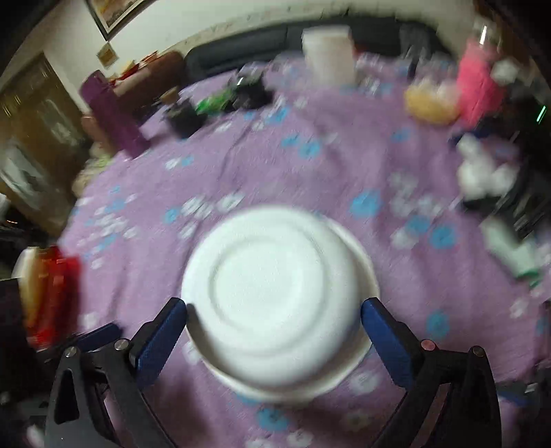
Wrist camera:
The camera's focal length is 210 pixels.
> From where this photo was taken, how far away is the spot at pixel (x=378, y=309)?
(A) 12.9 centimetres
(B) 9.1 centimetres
B
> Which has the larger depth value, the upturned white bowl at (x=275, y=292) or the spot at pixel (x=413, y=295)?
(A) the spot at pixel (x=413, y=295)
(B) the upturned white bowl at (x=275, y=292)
A
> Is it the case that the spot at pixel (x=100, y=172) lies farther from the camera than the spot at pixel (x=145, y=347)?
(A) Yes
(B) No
A
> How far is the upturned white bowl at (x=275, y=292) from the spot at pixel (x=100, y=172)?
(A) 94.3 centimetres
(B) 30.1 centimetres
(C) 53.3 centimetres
C
